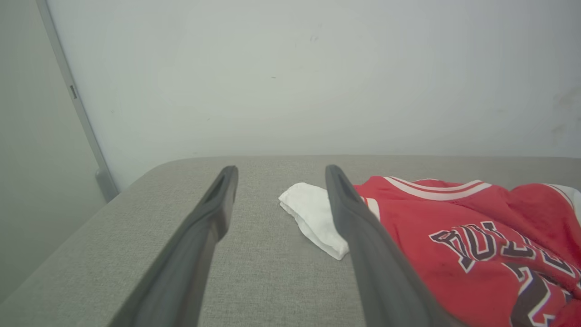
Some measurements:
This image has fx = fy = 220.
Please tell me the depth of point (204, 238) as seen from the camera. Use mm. 70 mm.
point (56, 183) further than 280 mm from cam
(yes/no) Yes.
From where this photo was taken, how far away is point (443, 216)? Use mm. 260 mm.
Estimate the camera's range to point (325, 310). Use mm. 206 mm.
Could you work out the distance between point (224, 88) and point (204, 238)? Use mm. 616 mm.
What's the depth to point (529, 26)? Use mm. 516 mm.
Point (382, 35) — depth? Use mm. 548 mm.
